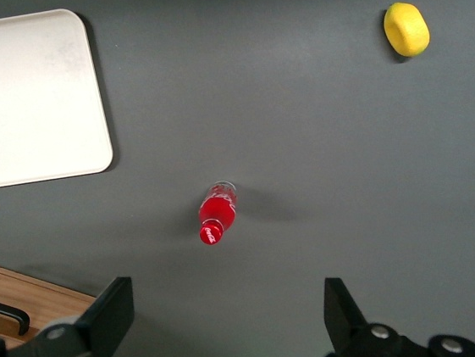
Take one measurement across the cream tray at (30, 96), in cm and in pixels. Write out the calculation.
Physical size ≈ 27.5 cm
Edges: (19, 16), (43, 179)
Size in the image = √((43 - 19)² + (179 - 16)²) = 165 px
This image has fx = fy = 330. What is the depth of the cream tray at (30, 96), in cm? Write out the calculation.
Depth = focal length × physical size / size in the image = 330 × 27.5 / 165 = 55.0 cm
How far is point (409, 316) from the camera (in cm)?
64.0
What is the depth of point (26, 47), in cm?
53.9
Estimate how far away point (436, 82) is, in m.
0.552
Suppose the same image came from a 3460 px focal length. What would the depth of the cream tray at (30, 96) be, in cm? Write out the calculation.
Depth = focal length × physical size / size in the image = 3460 × 27.5 / 165 = 576.7 cm
